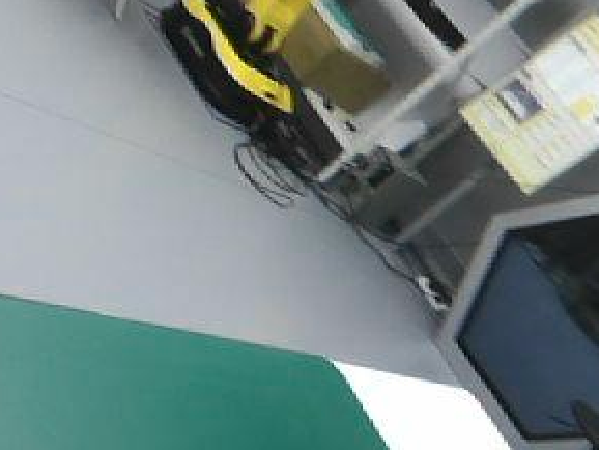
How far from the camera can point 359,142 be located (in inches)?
204.69

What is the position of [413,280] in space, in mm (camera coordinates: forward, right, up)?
(5087, 542, -274)

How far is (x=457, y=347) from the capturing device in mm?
4591

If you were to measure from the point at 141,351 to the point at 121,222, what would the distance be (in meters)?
2.381

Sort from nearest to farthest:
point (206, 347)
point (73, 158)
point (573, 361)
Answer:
point (206, 347)
point (73, 158)
point (573, 361)

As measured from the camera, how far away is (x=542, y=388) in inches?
171.67

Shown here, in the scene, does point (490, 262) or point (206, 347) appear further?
point (490, 262)

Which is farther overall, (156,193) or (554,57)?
(554,57)

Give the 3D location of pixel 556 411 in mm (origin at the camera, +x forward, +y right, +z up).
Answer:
(4302, 1015, -754)

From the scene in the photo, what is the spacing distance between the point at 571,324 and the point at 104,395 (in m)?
3.922

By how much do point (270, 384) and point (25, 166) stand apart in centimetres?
214.5

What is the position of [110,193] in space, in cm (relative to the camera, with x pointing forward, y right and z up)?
(317.5, -58.8, 10.0)

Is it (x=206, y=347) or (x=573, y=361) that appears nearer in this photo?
(x=206, y=347)

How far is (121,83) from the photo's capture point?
3.912 m

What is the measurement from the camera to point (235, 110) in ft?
15.430

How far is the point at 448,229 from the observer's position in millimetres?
5389

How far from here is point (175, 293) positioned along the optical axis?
9.980 ft

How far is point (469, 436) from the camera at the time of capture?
1944mm

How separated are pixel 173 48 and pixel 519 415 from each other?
2214mm

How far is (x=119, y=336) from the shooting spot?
73.9 cm

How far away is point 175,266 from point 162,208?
0.316 metres

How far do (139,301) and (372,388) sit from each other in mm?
1240

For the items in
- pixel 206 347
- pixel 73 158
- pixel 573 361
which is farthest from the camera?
pixel 573 361
